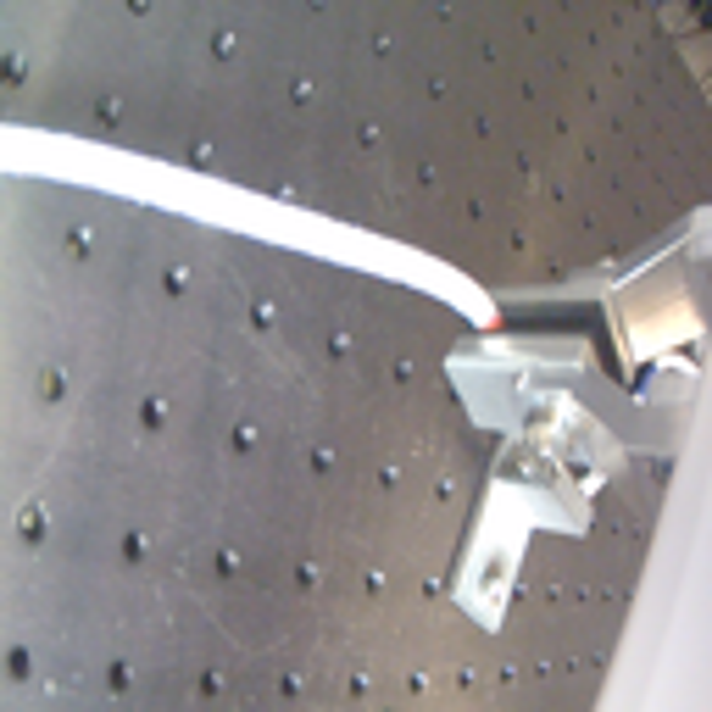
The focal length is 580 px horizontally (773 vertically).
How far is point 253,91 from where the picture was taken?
0.488ft

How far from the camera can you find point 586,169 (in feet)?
0.810

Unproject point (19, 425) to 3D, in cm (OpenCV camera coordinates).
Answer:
(-7.2, 1.2, 11.3)

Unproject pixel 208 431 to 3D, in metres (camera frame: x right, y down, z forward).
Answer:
(-0.035, 0.014, 0.141)

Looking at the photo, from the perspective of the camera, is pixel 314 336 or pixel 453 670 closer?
pixel 314 336

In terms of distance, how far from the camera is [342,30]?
0.546 ft

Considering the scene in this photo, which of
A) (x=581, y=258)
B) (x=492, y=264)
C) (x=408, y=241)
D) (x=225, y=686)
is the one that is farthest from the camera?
(x=581, y=258)

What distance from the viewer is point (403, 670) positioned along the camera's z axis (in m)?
0.178

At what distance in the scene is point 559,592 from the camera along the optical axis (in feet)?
0.756

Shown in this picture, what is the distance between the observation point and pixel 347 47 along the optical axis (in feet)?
0.550

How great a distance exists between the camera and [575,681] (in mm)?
240

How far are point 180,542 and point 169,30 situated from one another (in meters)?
0.096

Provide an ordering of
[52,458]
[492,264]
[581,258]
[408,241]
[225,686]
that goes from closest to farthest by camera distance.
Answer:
[52,458]
[225,686]
[408,241]
[492,264]
[581,258]

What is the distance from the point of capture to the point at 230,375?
5.69 inches

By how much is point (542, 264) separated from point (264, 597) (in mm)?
145

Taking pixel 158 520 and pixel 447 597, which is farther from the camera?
pixel 447 597

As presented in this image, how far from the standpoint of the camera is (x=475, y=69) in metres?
0.203

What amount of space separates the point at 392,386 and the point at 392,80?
0.073 m

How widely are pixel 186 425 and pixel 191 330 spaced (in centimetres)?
1.7

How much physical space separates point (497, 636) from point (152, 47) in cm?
18.7

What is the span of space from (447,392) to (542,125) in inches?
3.96

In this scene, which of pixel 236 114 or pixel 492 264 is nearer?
pixel 236 114

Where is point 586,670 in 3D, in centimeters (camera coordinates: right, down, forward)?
(11.1, 11.1, 24.6)
